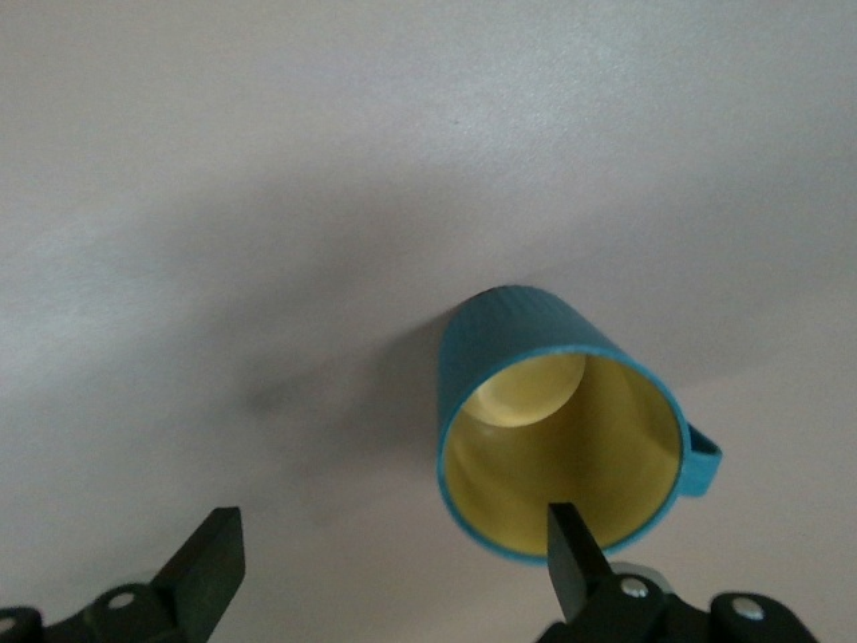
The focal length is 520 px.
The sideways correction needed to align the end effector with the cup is 2.9 inches right.
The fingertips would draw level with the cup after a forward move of 4.0 inches.
